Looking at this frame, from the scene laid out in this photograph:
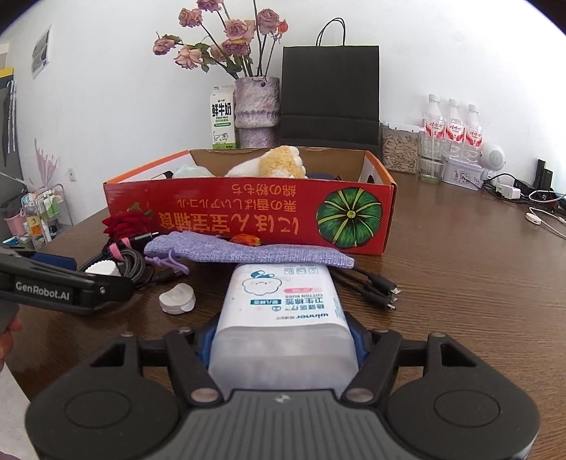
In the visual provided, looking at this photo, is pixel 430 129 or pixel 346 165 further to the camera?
pixel 430 129

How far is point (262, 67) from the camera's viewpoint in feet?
1.952

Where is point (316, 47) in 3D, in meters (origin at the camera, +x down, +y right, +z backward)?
(-0.529, 0.084, -0.512)

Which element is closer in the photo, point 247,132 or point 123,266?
point 123,266

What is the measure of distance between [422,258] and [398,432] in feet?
0.776

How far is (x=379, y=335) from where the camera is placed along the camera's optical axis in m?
0.093

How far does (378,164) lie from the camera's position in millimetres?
294

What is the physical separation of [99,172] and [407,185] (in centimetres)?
138.1

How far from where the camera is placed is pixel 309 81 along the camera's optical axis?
55.9cm

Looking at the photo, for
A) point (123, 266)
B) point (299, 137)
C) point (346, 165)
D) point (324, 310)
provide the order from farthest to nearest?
point (299, 137)
point (346, 165)
point (123, 266)
point (324, 310)

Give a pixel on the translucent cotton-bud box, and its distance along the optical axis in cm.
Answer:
(283, 301), 11.8 cm

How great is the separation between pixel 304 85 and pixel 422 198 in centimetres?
41.1

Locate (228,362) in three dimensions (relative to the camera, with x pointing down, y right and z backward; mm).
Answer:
(39, -20, -90)

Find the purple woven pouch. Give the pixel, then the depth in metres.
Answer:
(247,252), 0.165 metres

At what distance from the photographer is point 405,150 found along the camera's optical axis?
22.27 inches

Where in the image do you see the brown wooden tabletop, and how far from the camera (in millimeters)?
[460,283], 204 millimeters

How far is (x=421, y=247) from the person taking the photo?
26.3cm

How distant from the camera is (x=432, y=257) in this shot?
244 millimetres

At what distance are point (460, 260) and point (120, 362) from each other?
0.976 ft

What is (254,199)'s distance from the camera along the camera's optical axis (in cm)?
23.6
